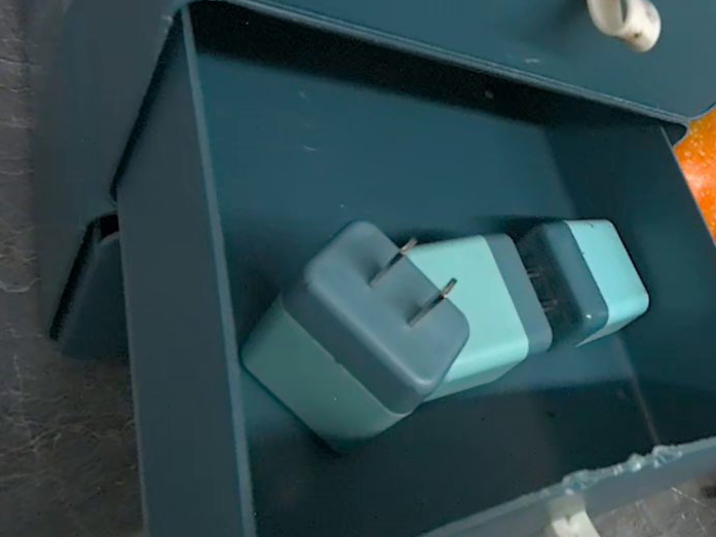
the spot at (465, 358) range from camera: 19.8 centimeters.
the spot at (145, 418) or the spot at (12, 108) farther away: The spot at (12, 108).
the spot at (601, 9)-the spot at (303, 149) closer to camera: The spot at (601, 9).
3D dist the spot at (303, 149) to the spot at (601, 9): 11.2 centimeters.
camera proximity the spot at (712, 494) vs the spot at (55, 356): The spot at (55, 356).
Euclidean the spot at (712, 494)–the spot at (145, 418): 32.5 centimeters.
